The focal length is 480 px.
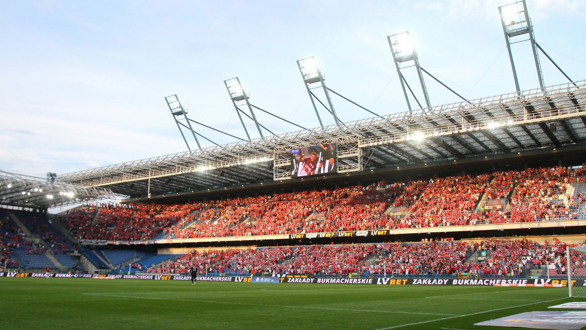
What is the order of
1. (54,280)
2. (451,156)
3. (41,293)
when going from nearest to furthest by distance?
(41,293)
(54,280)
(451,156)

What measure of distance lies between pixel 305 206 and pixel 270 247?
20.9 ft

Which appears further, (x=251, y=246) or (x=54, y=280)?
(x=251, y=246)

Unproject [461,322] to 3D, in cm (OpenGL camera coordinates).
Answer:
(365, -341, -1040)

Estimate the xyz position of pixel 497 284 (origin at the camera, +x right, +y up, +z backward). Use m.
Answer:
(14.73, -8.59, -34.53)

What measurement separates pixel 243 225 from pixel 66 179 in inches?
1054

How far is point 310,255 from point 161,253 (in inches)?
1046

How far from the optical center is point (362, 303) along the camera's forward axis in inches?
631

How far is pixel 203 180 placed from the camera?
64750mm

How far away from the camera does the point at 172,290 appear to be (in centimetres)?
2427

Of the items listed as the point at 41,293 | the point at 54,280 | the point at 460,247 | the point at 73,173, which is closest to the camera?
the point at 41,293

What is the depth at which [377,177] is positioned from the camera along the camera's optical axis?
57.8m

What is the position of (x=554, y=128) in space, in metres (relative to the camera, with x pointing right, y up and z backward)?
(21.54, 2.98, -39.47)

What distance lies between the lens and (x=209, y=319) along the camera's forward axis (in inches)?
433

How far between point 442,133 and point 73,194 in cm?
4425

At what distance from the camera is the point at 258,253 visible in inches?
2126

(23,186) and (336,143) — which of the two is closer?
(336,143)

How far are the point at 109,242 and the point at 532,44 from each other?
178 ft

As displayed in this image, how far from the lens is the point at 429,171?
5409 centimetres

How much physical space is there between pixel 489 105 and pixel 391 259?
1590 cm

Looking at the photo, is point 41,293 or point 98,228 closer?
point 41,293

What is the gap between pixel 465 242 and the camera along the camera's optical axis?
146 feet

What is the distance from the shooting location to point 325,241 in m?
53.3
